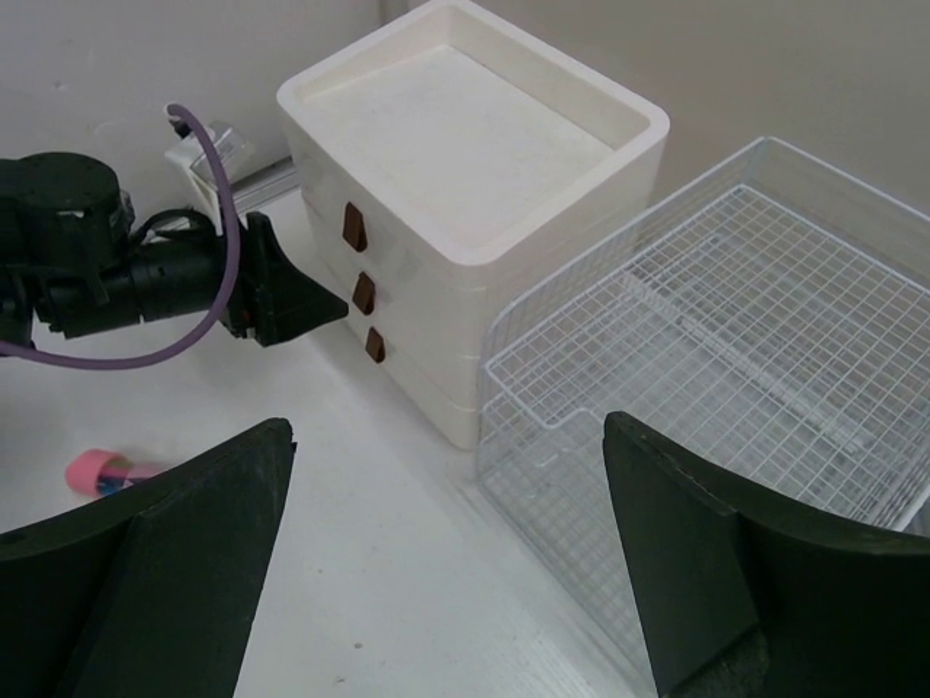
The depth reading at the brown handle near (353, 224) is 44.7 centimeters.
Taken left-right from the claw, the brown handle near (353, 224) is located 8.2 centimeters to the left.
